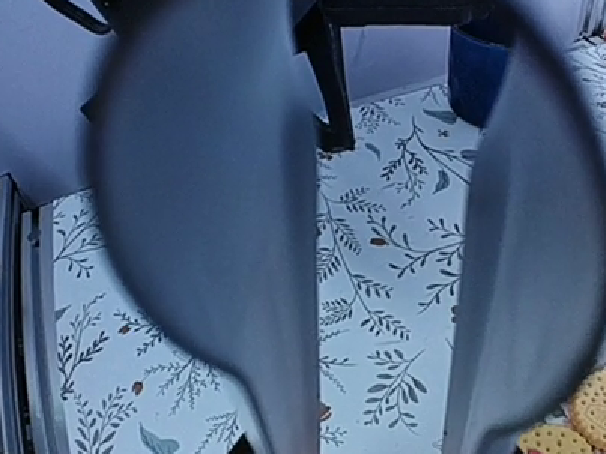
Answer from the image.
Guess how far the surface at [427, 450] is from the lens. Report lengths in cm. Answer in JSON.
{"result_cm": 24.3}
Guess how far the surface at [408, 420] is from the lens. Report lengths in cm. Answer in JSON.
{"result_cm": 25.6}
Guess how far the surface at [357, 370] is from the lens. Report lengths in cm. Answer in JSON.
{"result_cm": 28.1}
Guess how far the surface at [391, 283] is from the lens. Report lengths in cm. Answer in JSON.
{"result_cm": 32.0}
